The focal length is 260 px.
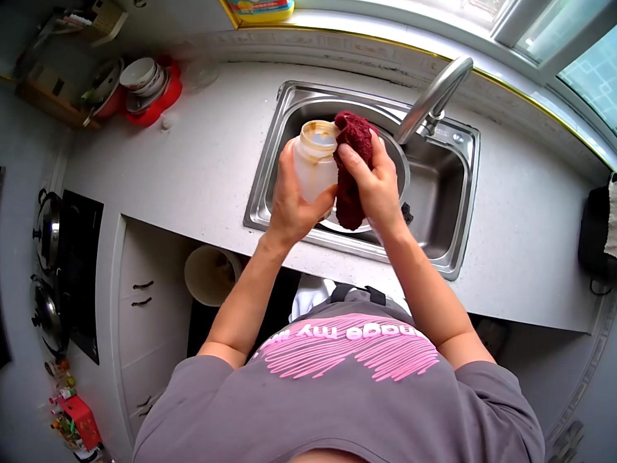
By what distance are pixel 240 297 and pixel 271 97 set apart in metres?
0.567

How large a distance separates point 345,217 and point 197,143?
1.870 feet

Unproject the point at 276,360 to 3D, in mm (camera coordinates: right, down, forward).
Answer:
(-31, 125, 222)

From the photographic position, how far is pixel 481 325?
1037mm

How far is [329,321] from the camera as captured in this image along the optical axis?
10.90 inches

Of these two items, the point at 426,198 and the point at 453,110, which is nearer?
the point at 453,110

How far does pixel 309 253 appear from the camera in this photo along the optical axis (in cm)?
62.5

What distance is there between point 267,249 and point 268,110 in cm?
47.8

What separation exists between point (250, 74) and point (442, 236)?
781mm

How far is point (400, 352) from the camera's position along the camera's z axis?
221 mm

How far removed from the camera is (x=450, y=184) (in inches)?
28.04

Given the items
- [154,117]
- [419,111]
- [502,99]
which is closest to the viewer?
[419,111]

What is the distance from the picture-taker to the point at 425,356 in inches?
8.31

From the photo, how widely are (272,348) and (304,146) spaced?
0.221m

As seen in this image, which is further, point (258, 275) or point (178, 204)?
point (178, 204)

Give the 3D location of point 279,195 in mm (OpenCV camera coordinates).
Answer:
(-37, -45, 316)

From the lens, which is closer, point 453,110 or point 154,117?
point 453,110

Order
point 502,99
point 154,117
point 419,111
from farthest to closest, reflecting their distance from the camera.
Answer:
point 154,117
point 502,99
point 419,111

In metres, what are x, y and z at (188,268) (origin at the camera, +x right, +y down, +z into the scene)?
(-0.597, 0.179, 1.153)

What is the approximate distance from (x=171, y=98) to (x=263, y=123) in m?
0.376

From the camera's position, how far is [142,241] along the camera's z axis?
88.0cm

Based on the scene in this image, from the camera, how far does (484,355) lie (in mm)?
240

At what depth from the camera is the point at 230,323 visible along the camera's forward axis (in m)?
0.350
